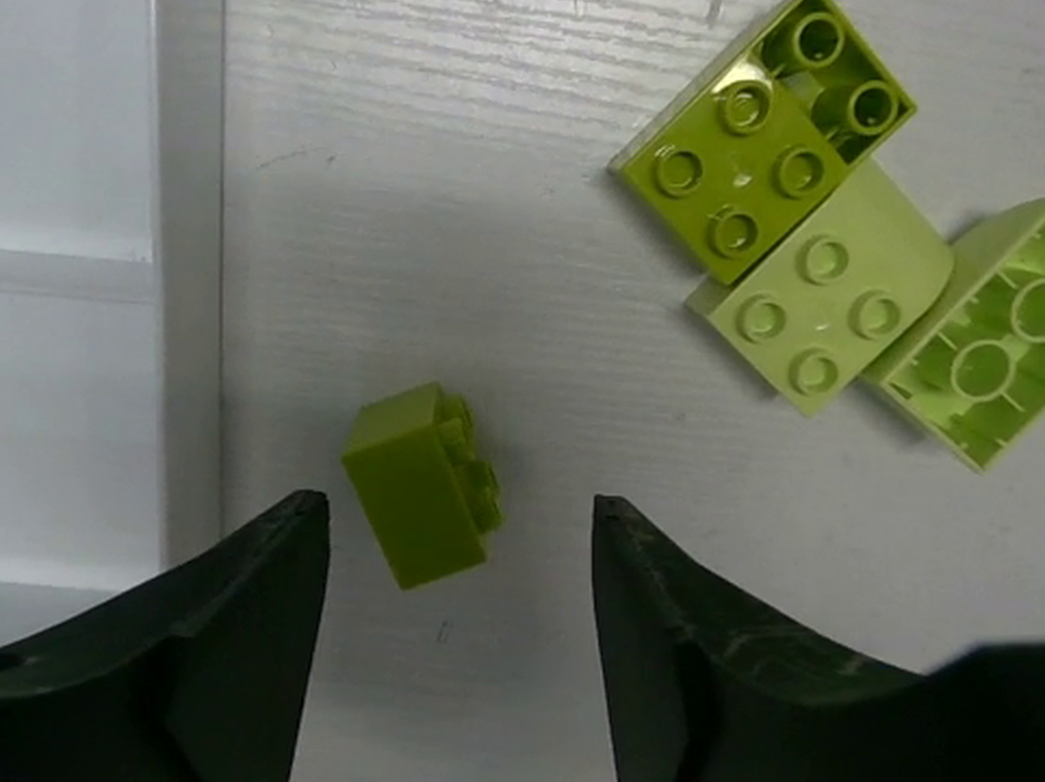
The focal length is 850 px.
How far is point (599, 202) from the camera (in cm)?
18.0
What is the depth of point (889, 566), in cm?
20.8
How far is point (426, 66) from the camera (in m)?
0.172
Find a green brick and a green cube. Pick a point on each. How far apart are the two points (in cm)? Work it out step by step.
Green brick: at (423, 484), depth ≈ 16.6 cm
Green cube: at (1035, 302), depth ≈ 17.0 cm
Gap across the image ≈ 12.8 cm
Depth gap = 17.0 - 16.6 = 0.4 cm
Total distance = √(gap across the image² + depth gap²) = √(12.8² + 0.4²) = 12.8 cm
